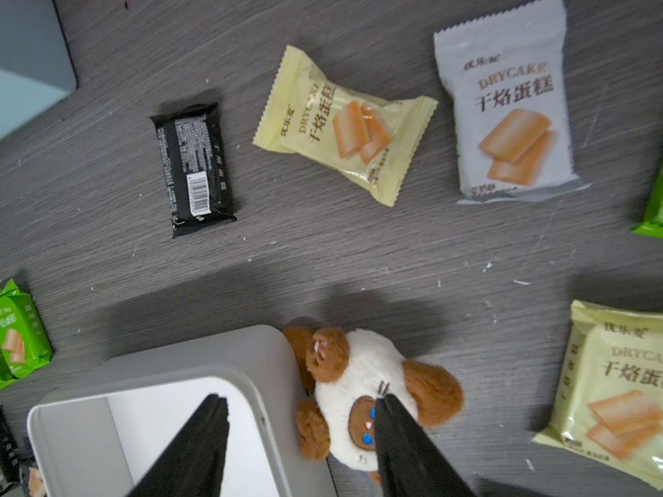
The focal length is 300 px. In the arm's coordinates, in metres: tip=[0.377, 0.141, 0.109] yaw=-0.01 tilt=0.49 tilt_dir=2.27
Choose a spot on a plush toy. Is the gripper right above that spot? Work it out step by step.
Plush toy: pixel (355, 368)
Going straight down, the gripper lands at: (363, 309)
Offset right in the image ≈ 0.001 m
Offset up in the image ≈ -0.019 m
Image right, in the arm's axes = (cos(yaw), sin(yaw)) = (cos(-0.01), sin(-0.01)) = (1.000, -0.010)
Image up, in the arm's axes = (-sin(yaw), cos(yaw)) = (0.010, 1.000)
Move = offset right × image right + offset up × image up = 0.001 × (1.000, -0.010) + (-0.019) × (0.010, 1.000) = (0.001, -0.019) m
New position = tip + move = (0.377, 0.141) + (0.001, -0.019) = (0.378, 0.122) m
Distance to move = √(0.001² + (-0.019)²) = 0.019 m
Lined up (within 0.02 m)? 0.019 < 0.02, so yes
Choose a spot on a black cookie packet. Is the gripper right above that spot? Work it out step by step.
Black cookie packet: pixel (187, 129)
Going straight down, the gripper lands at: (363, 309)
Offset right in the image ≈ -0.114 m
Offset up in the image ≈ 0.106 m
Image right, in the arm's axes = (cos(yaw), sin(yaw)) = (cos(-0.01), sin(-0.01)) = (1.000, -0.010)
Image up, in the arm's axes = (-sin(yaw), cos(yaw)) = (0.010, 1.000)
Move = offset right × image right + offset up × image up = -0.114 × (1.000, -0.010) + 0.106 × (0.010, 1.000) = (-0.113, 0.107) m
New position = tip + move = (0.377, 0.141) + (-0.113, 0.107) = (0.264, 0.248) m
Distance to move = √((-0.113)² + 0.107²) = 0.156 m
Lined up (within 0.02 m)? 0.156 ≥ 0.02, so no
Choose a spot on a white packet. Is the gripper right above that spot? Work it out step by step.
White packet: pixel (499, 54)
Going straight down, the gripper lands at: (363, 309)
Offset right in the image ≈ 0.064 m
Offset up in the image ≈ 0.128 m
Image right, in the arm's axes = (cos(yaw), sin(yaw)) = (cos(-0.01), sin(-0.01)) = (1.000, -0.010)
Image up, in the arm's axes = (-sin(yaw), cos(yaw)) = (0.010, 1.000)
Move = offset right × image right + offset up × image up = 0.064 × (1.000, -0.010) + 0.128 × (0.010, 1.000) = (0.065, 0.127) m
New position = tip + move = (0.377, 0.141) + (0.065, 0.127) = (0.442, 0.268) m
Distance to move = √(0.065² + 0.127²) = 0.143 m
Lined up (within 0.02 m)? 0.143 ≥ 0.02, so no
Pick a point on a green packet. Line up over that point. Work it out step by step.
Green packet: pixel (11, 309)
Going straight down, the gripper lands at: (363, 309)
Offset right in the image ≈ -0.318 m
Offset up in the image ≈ -0.029 m
Image right, in the arm's axes = (cos(yaw), sin(yaw)) = (cos(-0.01), sin(-0.01)) = (1.000, -0.010)
Image up, in the arm's axes = (-sin(yaw), cos(yaw)) = (0.010, 1.000)
Move = offset right × image right + offset up × image up = -0.318 × (1.000, -0.010) + (-0.029) × (0.010, 1.000) = (-0.318, -0.026) m
New position = tip + move = (0.377, 0.141) + (-0.318, -0.026) = (0.059, 0.115) m
Distance to move = √((-0.318)² + (-0.026)²) = 0.319 m
Lined up before moving (within 0.02 m)? 0.319 ≥ 0.02, so no
